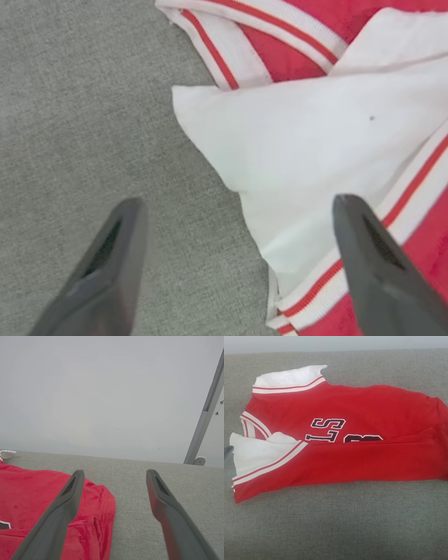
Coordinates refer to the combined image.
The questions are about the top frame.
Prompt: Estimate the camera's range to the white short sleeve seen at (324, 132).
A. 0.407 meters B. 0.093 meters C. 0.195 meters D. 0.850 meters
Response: C.

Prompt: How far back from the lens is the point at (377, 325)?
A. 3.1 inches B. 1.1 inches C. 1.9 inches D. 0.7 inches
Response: A.

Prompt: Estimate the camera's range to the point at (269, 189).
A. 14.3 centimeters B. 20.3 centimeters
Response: B.

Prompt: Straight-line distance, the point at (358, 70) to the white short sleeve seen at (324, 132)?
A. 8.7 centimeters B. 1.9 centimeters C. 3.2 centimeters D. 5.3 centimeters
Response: C.

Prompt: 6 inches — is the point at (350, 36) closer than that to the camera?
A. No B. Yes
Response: A.

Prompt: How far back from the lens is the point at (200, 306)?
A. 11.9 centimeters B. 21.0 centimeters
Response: B.

